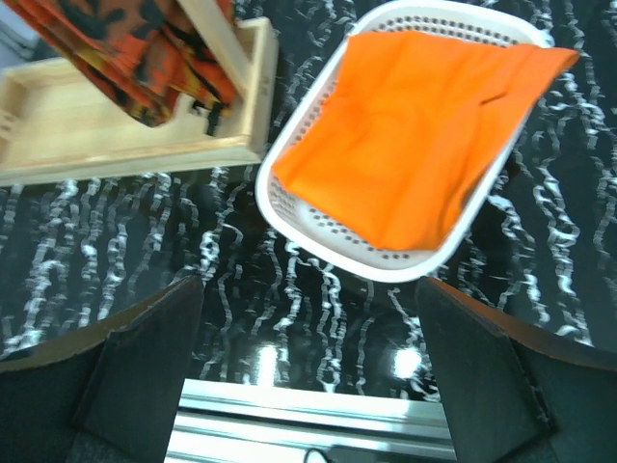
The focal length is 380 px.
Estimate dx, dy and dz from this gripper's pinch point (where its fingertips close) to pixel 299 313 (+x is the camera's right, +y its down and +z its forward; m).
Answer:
(-0.015, 0.078, 0.328)

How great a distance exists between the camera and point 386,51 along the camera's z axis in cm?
46.4

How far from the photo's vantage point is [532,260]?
0.426 meters

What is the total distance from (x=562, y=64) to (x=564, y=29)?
223mm

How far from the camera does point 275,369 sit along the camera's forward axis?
0.461 meters

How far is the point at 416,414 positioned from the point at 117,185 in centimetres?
56.8

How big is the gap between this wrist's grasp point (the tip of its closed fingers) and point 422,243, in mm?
292

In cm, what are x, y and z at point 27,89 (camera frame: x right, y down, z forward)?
(-58.7, -30.2, 76.9)

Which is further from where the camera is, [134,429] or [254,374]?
[254,374]

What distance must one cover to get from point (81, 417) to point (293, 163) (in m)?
0.403

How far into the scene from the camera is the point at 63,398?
67mm

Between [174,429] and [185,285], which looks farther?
[174,429]

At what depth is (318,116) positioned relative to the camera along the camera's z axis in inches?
18.94

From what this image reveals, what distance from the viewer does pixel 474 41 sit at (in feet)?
1.575

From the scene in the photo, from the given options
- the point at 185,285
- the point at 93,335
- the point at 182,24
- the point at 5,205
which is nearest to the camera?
the point at 93,335

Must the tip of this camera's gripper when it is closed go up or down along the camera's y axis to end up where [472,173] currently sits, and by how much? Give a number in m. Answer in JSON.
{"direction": "up", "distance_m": 0.082}

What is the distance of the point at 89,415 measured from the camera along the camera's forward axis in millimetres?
75

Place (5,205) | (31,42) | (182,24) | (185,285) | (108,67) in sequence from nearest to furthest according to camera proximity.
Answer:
(185,285) → (108,67) → (182,24) → (5,205) → (31,42)

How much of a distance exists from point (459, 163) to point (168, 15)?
14.15 inches

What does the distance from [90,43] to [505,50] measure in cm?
42.7

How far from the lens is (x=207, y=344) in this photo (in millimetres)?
495

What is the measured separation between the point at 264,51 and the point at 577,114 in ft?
1.455

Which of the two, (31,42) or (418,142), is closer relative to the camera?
(418,142)

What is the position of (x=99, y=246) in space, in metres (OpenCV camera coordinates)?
(-0.339, 0.017, 0.597)

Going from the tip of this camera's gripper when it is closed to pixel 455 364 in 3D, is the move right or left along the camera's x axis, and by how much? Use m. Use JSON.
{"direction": "right", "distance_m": 0.044}

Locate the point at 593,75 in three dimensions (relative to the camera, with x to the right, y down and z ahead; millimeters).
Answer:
(360, -205, 478)

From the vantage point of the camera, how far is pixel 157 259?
56.0 centimetres
